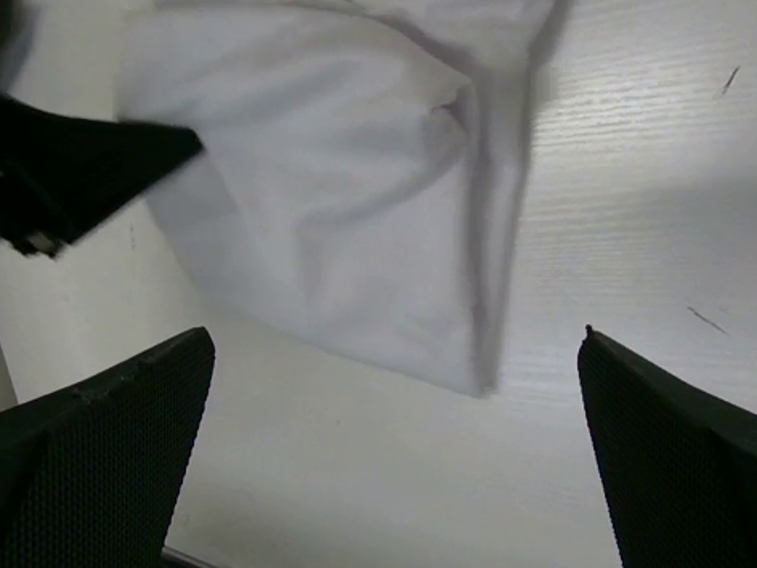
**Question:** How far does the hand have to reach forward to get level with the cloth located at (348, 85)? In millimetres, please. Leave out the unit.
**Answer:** 178

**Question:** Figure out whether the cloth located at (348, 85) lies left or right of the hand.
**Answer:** left

